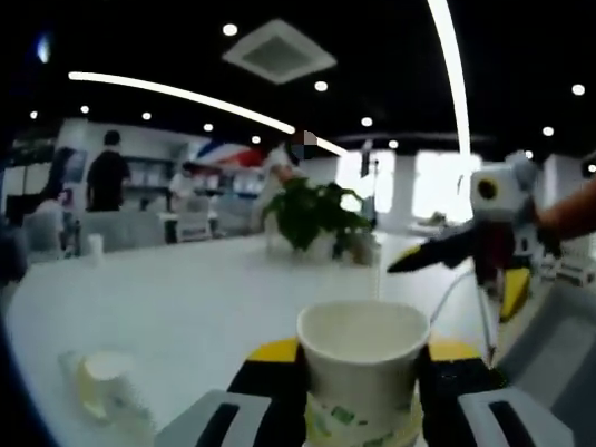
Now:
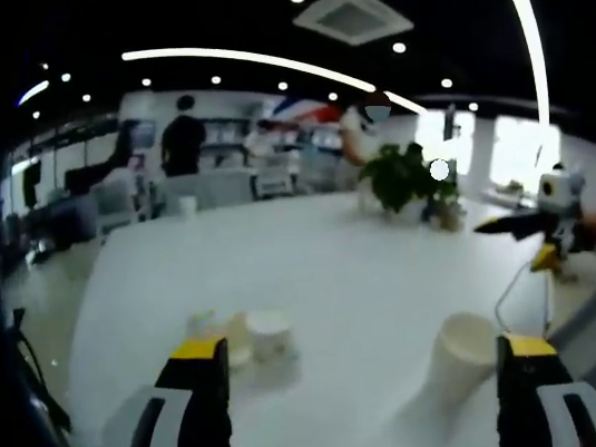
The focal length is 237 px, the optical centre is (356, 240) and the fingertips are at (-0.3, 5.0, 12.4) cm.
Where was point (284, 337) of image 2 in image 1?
[115, 387]
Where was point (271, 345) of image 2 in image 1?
[110, 397]
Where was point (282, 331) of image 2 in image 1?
[113, 379]
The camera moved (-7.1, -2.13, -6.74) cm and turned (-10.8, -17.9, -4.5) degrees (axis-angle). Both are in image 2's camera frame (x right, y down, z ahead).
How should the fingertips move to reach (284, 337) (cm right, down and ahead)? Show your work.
Match in image 1: (115, 387)
Lens distortion: too large to triangulate
Depth ≈ 21.3 cm
Right of the camera ≈ -7.2 cm
Down from the camera ≈ 9.7 cm
Offset = (right, down, depth) − fingertips = (-7.2, 9.7, 21.3) − (-0.3, 5.0, 12.4) = (-6.9, 4.7, 8.9) cm
Would the fingertips close on that exact spot? no
